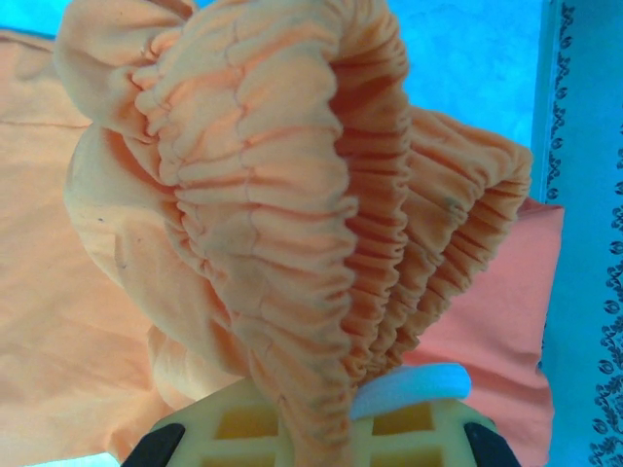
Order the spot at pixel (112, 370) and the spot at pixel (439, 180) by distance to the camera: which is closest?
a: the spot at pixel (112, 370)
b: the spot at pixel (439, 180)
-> b
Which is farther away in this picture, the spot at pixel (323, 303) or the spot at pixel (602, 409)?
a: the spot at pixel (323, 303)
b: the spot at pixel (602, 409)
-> b
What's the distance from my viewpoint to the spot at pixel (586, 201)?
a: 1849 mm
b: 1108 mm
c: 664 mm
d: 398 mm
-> d
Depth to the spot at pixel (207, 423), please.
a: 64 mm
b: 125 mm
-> a
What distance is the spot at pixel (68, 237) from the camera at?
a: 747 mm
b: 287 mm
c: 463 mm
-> b
